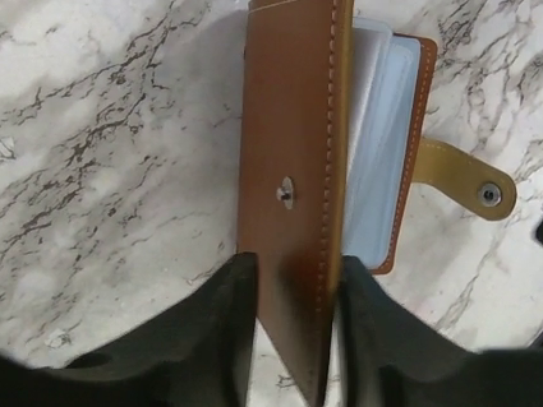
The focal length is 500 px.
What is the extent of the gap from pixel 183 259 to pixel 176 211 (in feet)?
0.065

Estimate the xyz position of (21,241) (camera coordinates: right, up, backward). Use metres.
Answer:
(-0.081, -0.012, -0.170)

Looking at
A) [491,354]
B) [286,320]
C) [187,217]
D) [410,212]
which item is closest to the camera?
[491,354]

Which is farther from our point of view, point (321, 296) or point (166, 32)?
point (166, 32)

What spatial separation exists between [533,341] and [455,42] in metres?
0.202

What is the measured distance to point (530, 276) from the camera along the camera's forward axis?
0.929 feet

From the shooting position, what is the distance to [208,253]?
197mm

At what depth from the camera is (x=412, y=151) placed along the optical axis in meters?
0.208

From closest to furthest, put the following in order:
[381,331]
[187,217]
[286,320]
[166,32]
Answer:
[381,331] < [286,320] < [166,32] < [187,217]

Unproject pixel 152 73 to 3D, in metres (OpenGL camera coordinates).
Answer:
(-0.039, 0.043, -0.170)

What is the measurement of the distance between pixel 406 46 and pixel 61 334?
6.25 inches

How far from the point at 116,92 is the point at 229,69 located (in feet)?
0.127

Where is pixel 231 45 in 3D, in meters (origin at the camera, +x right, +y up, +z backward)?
(-0.014, 0.055, -0.177)

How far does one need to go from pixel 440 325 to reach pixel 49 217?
198mm

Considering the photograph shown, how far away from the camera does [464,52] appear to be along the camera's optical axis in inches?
8.54

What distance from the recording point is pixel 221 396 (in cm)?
9.1

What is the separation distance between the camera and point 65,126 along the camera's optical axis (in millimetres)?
164

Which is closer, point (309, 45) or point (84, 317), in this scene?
point (309, 45)

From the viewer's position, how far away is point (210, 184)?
189 mm

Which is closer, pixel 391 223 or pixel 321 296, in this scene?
pixel 321 296

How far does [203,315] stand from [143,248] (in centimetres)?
9.4

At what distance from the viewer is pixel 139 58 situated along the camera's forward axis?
16.7 centimetres

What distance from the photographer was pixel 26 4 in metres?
0.151
